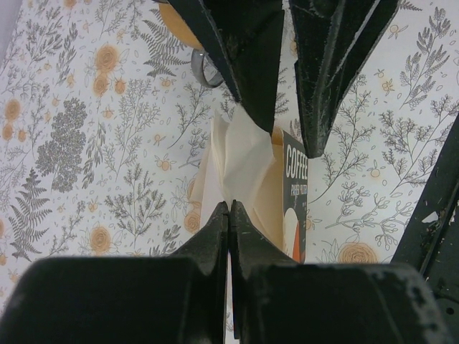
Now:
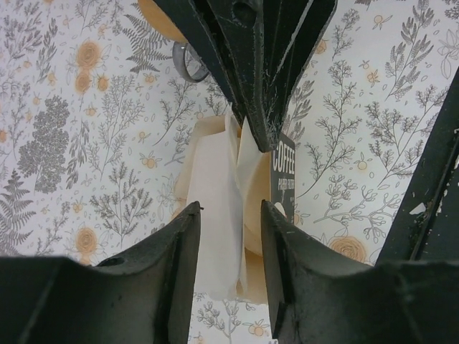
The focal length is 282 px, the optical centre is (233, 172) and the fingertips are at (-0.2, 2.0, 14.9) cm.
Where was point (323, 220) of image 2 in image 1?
[334, 226]
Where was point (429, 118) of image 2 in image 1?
[443, 128]
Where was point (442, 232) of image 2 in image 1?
[454, 241]
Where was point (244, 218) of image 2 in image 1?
[260, 222]
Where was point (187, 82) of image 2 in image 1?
[203, 87]
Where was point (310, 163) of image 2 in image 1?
[323, 170]
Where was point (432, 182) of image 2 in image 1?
[445, 191]
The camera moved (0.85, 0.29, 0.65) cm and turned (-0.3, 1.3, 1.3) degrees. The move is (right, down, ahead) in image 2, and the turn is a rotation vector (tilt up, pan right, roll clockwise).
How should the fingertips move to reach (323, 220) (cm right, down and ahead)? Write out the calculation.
In image 1: (334, 226)
Lens distortion: small
Without the rotation = (334, 226) rotated by (0.3, -1.3, -1.3) degrees = (328, 222)
Parallax in x = 328 - 323 = 5 px, too small to triangulate
Depth by eye ~ 30.9 cm
Right of the camera = (x - centre x) * depth / focal length = (323 - 233) * 30.9 / 282 = 9.9 cm
Down from the camera = (y - centre y) * depth / focal length = (220 - 172) * 30.9 / 282 = 5.3 cm
From the fingertips = (right, down, depth) - fingertips = (9.9, 5.3, 30.9) - (-0.2, 2.0, 14.9) = (10.1, 3.3, 16.0) cm
Between the fingers? no
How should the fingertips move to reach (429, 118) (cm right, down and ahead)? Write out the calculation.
In image 1: (443, 128)
Lens distortion: small
Without the rotation = (443, 128) rotated by (0.3, -1.3, -1.3) degrees = (432, 123)
Parallax in y = 123 - 118 = 5 px, too small to triangulate
Depth by eye ~ 28.2 cm
Right of the camera ~ 19.8 cm
Down from the camera ~ -5.5 cm
From the fingertips = (right, down, depth) - fingertips = (19.8, -5.5, 28.2) - (-0.2, 2.0, 14.9) = (20.0, -7.5, 13.3) cm
Between the fingers? no
